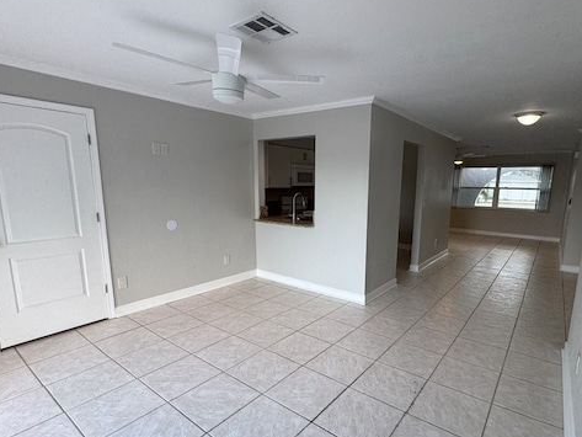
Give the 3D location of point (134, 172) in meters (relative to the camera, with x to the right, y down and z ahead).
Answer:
(-1.56, -0.44, 3.45)

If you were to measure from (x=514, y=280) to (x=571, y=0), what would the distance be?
3.98 metres

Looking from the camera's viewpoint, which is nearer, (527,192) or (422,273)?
(422,273)

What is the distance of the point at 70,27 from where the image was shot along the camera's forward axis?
2166 millimetres

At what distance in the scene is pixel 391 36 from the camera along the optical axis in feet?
6.33

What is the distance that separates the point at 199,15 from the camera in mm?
1865

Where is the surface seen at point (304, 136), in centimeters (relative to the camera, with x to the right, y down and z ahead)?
(21, -100, 395)

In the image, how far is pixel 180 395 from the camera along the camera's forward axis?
2.11 metres

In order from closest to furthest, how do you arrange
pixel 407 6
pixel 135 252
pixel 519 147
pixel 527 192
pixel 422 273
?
pixel 407 6 < pixel 135 252 < pixel 422 273 < pixel 519 147 < pixel 527 192

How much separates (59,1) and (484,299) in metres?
4.48

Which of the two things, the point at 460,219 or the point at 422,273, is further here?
the point at 460,219

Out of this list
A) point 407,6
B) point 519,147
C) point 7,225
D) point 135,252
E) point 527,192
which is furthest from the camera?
point 527,192

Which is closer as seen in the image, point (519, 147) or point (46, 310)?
point (46, 310)

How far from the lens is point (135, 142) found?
3447 millimetres

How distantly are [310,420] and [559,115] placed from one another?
4.38m

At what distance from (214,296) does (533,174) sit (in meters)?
8.22

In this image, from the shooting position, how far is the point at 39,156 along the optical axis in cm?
294

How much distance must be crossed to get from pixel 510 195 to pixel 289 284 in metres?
7.00

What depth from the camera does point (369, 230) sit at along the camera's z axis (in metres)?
3.48

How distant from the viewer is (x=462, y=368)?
7.19 feet

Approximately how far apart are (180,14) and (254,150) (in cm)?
265

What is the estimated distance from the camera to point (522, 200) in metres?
7.59

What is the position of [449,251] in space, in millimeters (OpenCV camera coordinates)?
(3374, 715, 6165)
